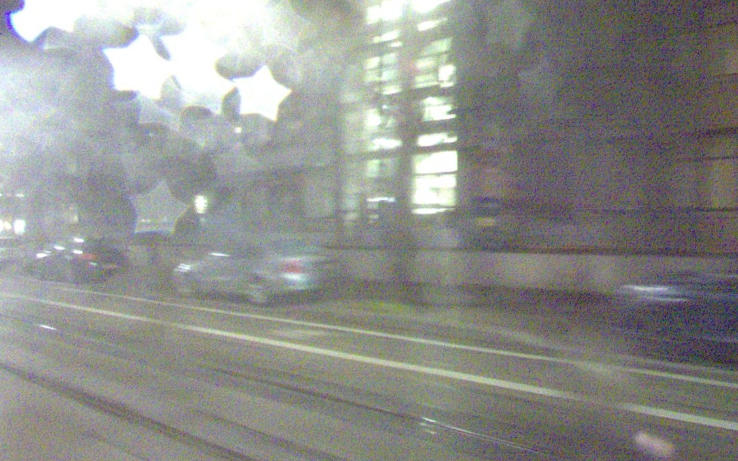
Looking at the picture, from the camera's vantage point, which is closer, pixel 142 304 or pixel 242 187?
pixel 142 304

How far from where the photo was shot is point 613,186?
797 inches

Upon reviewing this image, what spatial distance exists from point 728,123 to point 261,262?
1489 cm

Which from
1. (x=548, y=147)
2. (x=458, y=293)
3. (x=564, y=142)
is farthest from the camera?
(x=548, y=147)

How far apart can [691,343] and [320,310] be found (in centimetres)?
826

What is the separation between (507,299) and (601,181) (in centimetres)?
584

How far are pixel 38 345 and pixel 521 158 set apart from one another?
52.0 feet

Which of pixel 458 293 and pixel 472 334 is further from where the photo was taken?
pixel 458 293

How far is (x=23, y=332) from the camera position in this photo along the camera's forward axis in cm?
1212

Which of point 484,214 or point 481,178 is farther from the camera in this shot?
point 481,178

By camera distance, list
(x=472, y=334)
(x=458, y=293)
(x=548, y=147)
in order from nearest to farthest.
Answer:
(x=472, y=334) → (x=458, y=293) → (x=548, y=147)

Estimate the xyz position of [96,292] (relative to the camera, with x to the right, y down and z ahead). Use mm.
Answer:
(-7587, 1691, 21368)

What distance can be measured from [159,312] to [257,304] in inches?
78.6

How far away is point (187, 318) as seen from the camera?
14657 millimetres

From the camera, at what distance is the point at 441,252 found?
59.8 ft

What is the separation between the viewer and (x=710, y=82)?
21.2 meters

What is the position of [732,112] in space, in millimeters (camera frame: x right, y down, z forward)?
(11384, -3615, 20368)

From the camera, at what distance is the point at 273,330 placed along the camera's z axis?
12247 mm

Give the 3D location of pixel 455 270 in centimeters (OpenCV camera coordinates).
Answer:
(218, 97, 1731)

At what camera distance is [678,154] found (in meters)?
20.1

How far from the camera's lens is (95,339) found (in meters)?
11.1

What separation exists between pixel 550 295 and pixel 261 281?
6311mm

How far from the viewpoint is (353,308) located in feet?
48.4
